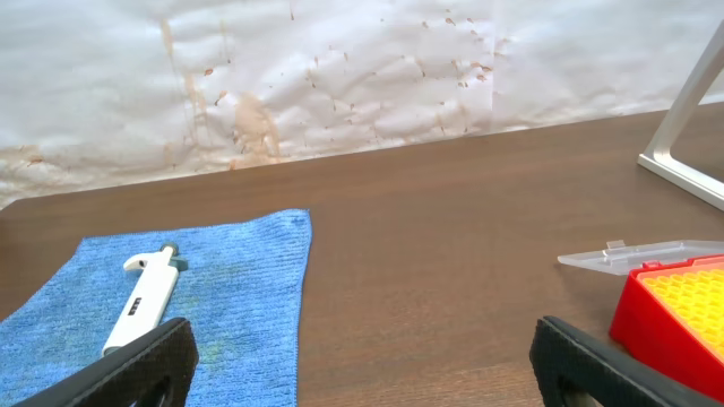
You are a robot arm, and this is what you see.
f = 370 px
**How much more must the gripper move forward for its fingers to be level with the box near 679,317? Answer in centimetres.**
The box near 679,317: 10.1 cm.

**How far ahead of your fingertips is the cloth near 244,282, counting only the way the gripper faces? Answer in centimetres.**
Around 21.5 cm forward.

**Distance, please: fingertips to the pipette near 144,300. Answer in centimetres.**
roughly 31.0 cm

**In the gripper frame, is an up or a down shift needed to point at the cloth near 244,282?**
For pointing at the cloth near 244,282, the required vertical shift in the tool frame is down.

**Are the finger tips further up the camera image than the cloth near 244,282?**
No.

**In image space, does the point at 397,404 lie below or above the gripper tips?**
The point at 397,404 appears below the gripper tips in the frame.

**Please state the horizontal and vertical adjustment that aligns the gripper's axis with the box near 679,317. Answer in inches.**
The alignment correction needed for the box near 679,317 in the end effector's frame is 7.2 in to the right and 3.1 in down.

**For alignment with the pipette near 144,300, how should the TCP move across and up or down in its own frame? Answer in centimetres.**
Aligning the claw with the pipette near 144,300 in gripper coordinates takes 20.5 cm to the left and 15.3 cm down.

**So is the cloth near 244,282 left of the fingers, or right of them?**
Confirmed: left.

